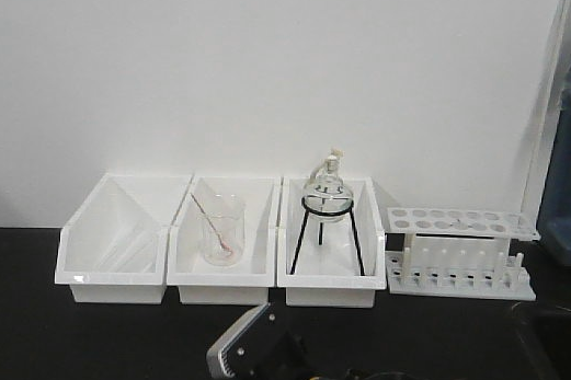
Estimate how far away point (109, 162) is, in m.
0.952
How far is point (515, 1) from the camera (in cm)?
82.4
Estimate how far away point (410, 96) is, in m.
0.879
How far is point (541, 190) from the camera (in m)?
0.929
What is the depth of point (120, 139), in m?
0.929
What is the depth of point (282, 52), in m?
0.861
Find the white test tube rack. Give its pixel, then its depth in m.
(453, 252), 0.865 m
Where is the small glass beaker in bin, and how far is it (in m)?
(225, 215), 0.965 m
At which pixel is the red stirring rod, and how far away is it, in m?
(227, 248), 0.921 m
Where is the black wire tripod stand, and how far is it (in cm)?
(350, 211), 95.3 cm
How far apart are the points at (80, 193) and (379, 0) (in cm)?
62.1
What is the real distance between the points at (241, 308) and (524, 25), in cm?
61.4
